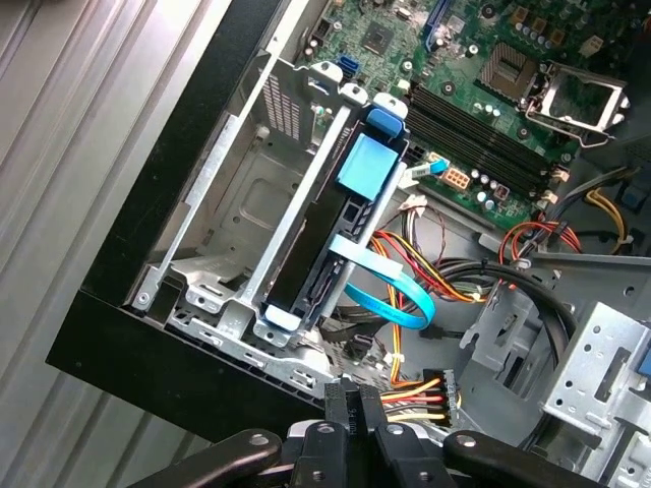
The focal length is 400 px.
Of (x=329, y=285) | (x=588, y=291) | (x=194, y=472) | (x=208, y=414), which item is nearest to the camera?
(x=194, y=472)

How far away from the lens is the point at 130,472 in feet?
1.12

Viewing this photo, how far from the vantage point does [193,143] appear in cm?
16.9

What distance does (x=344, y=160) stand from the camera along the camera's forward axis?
193 millimetres

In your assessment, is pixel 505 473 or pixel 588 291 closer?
pixel 505 473

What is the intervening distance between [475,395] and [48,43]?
1.468 ft

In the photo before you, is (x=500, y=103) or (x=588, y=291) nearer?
(x=588, y=291)

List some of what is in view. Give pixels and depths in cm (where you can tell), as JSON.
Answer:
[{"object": "disk", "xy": [322, 235], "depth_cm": 19.4}, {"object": "flat blue cable", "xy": [415, 291]}]

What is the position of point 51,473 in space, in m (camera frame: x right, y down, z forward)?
(-0.233, 0.190, 0.337)

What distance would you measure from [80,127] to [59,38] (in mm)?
75

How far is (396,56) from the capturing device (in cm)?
33.0

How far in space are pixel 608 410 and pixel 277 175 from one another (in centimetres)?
27.1

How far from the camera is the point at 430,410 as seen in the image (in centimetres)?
17.0

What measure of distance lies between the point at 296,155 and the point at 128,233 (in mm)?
196

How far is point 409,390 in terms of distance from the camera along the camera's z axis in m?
0.17

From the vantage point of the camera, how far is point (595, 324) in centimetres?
19.5

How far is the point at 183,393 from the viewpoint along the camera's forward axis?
171 mm

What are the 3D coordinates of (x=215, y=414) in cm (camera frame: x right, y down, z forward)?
(-4.8, 7.1, 17.3)
